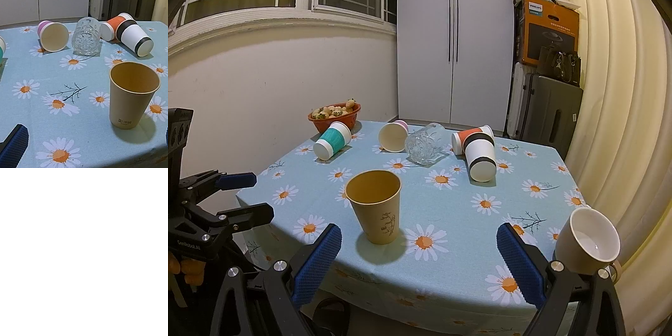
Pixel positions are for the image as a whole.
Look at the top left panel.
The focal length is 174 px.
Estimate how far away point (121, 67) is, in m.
0.25
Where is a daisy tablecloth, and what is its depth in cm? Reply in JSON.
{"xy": [42, 109], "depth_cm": 28.0}
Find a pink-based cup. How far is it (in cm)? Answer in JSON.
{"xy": [53, 35], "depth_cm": 40.4}
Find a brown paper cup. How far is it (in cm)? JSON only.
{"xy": [132, 95], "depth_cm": 20.6}
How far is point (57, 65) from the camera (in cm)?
38.2
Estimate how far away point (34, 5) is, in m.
1.48
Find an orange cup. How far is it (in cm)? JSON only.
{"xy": [113, 27], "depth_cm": 46.6}
